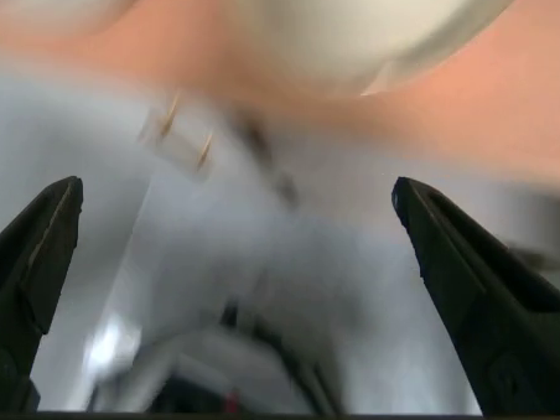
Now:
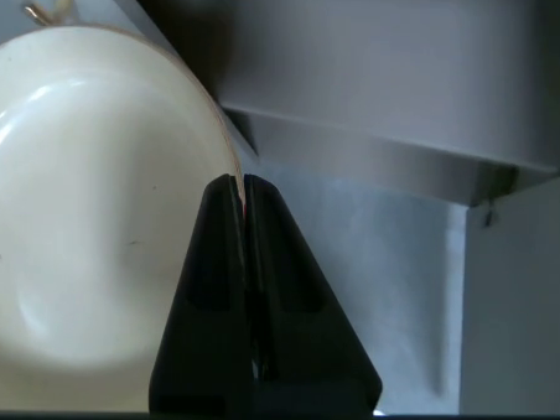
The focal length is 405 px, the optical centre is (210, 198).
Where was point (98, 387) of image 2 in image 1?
out of view
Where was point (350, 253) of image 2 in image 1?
[380, 306]
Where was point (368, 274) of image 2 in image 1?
[397, 328]
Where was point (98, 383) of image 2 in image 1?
out of view
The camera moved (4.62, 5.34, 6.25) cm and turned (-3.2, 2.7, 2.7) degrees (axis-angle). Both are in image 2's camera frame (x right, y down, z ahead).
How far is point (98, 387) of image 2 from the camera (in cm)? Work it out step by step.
Match in image 1: out of view, so can't triangulate
Depth: about 15.6 cm
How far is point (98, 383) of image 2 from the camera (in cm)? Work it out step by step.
Match in image 1: out of view, so can't triangulate
Depth: about 15.7 cm
